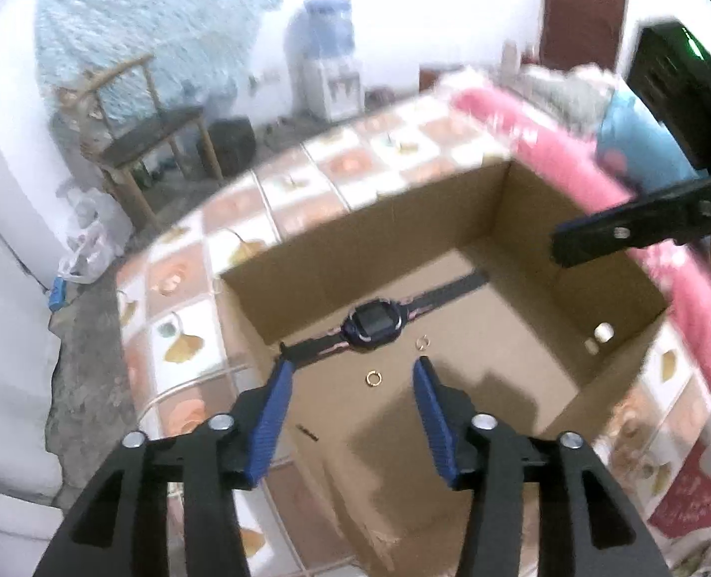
camera range to the point at (462, 376) (inches):
10.0
the pink cloth near (551, 137) observed depth (inches):
17.2
the wooden chair near (147, 132) z-depth (inches):
32.8
the wooden chair near (147, 132) distance from the dark watch near (374, 324) (inches):
45.1
